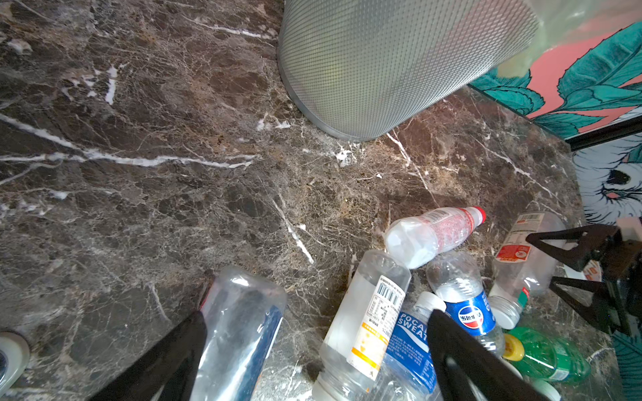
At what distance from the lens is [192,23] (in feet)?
0.894

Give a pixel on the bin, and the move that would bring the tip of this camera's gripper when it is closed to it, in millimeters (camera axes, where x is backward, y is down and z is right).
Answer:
[382, 62], offset (-98, -155, 59)

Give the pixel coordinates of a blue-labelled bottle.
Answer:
(239,333)

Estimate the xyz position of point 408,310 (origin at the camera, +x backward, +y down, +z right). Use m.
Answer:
(-0.280, 0.136, 0.116)

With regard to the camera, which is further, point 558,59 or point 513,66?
point 558,59

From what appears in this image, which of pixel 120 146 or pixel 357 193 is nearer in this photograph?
pixel 120 146

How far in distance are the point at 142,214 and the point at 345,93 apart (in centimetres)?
23.0

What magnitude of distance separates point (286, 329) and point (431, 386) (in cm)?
15.5

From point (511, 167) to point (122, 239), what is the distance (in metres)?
0.668

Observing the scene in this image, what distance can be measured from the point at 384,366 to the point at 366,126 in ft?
0.832

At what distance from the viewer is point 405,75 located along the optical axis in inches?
7.73

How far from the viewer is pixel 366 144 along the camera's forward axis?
340mm

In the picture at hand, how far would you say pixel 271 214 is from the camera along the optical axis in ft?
0.857

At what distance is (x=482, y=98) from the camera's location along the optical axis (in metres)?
0.500

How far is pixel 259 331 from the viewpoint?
17.9 centimetres

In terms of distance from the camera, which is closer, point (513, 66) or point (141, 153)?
point (513, 66)

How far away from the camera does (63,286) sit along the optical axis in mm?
183

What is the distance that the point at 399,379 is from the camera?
22.4 cm

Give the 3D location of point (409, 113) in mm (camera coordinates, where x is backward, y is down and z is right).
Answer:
(-267, -89, 113)
